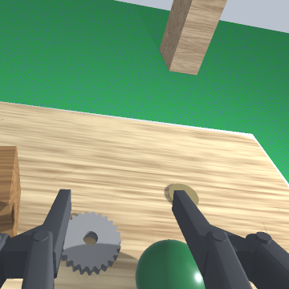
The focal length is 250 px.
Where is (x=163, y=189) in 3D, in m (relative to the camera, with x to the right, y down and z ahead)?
(0.015, 0.038, 0.218)

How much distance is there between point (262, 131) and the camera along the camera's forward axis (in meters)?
1.755

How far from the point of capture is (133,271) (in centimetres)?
15.8

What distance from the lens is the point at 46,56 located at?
188.5cm

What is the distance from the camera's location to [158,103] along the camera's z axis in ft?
5.668

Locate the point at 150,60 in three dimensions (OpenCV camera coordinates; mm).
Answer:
(48, -753, 2308)

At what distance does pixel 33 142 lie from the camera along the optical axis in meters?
0.220

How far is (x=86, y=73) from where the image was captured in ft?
5.972

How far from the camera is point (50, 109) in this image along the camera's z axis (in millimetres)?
265

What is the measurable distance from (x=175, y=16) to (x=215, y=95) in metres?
0.782

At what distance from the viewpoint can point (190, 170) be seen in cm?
24.6

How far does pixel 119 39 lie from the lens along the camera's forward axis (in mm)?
2570

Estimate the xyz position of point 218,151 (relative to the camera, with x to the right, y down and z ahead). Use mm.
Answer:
(77, 7, 281)
